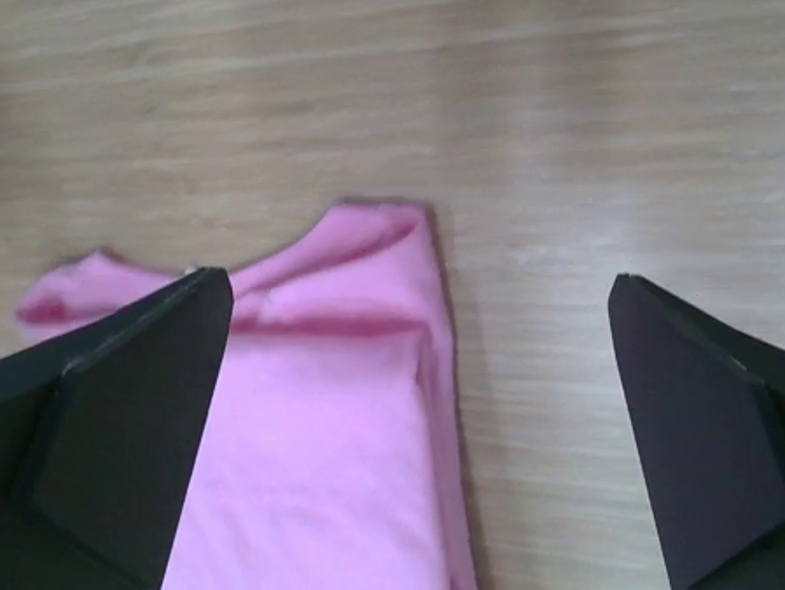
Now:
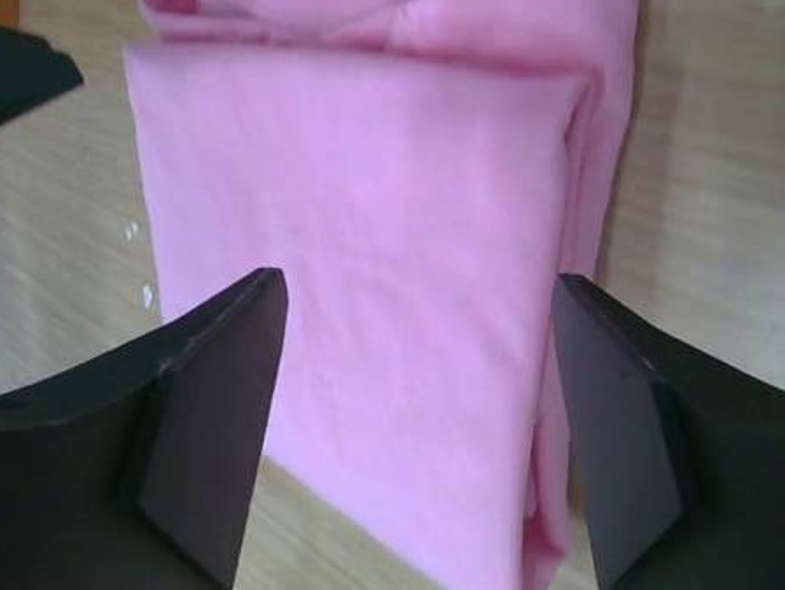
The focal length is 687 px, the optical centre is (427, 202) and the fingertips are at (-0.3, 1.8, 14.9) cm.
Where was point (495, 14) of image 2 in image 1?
[341, 292]
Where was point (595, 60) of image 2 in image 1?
[421, 317]
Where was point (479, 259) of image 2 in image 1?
[375, 475]
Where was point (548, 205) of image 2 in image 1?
[417, 428]
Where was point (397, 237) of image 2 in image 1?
[305, 471]
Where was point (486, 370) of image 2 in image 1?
[403, 557]
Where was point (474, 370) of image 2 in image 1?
[394, 560]
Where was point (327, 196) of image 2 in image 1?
[237, 450]
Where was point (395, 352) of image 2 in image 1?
[328, 564]
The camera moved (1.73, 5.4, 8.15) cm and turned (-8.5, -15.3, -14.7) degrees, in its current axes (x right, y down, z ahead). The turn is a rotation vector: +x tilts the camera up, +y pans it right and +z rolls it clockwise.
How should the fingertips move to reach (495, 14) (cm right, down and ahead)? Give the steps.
Same point in image 1: (341, 292)
Lens distortion: small
Corrected for the turn = (341, 292) rotated by (8.5, 15.3, 14.7) degrees = (517, 189)
Disparity in y = 189 - 14 = 175 px
Pixels from centre = 189 - 202 = -13 px
Depth = (focal length * move down - pixels from centre * move ahead) / disparity = (687 * 5.4 - (-13) * 8.15) / 175 = (3709.8 - (-105.95)) / 175 = 3815.75 / 175 = 21.8 cm
Right of the camera = (x - centre x) * depth / focal length = (495 - 427) * 21.8 / 687 = 2.2 cm
Down from the camera = (y - centre y) * depth / focal length = (14 - 202) * 21.8 / 687 = -6.0 cm
From the fingertips = (right, down, depth) - fingertips = (2.2, -6.0, 21.8) - (-0.3, 1.8, 14.9) = (2.5, -7.8, 6.9) cm
Between the fingers? no
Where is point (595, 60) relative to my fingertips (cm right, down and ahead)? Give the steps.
Same point in image 1: (421, 317)
Lens distortion: small
Corrected for the turn = (421, 317) rotated by (8.5, 15.3, 14.7) degrees = (589, 235)
Disparity in y = 235 - 60 = 175 px
Pixels from centre = 235 - 202 = 33 px
Depth = (focal length * move down - pixels from centre * move ahead) / disparity = (687 * 5.4 - 33 * 8.15) / 175 = (3709.8 - 268.95) / 175 = 3440.85 / 175 = 19.7 cm
Right of the camera = (x - centre x) * depth / focal length = (595 - 427) * 19.7 / 687 = 4.8 cm
Down from the camera = (y - centre y) * depth / focal length = (60 - 202) * 19.7 / 687 = -4.1 cm
From the fingertips = (right, down, depth) - fingertips = (4.8, -4.1, 19.7) - (-0.3, 1.8, 14.9) = (5.1, -5.9, 4.8) cm
Between the fingers? no
